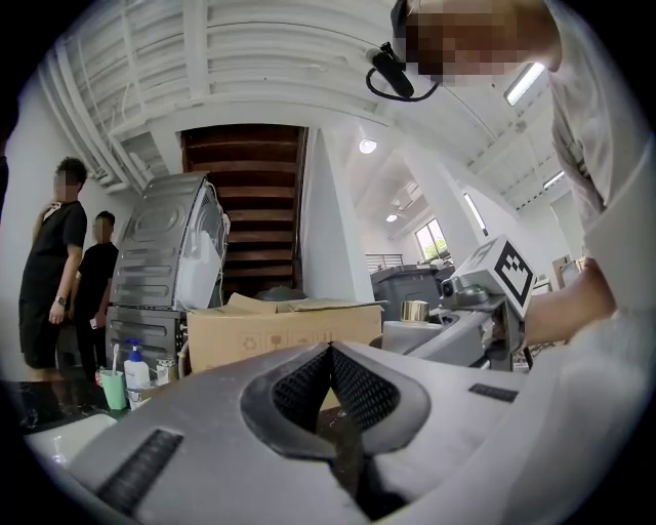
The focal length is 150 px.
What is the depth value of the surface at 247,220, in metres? 1.77 m.
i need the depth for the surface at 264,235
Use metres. 2.00 m.
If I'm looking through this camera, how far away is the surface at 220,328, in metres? 0.30 m.
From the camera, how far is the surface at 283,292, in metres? 1.31 m.
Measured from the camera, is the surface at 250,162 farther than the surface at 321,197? Yes.
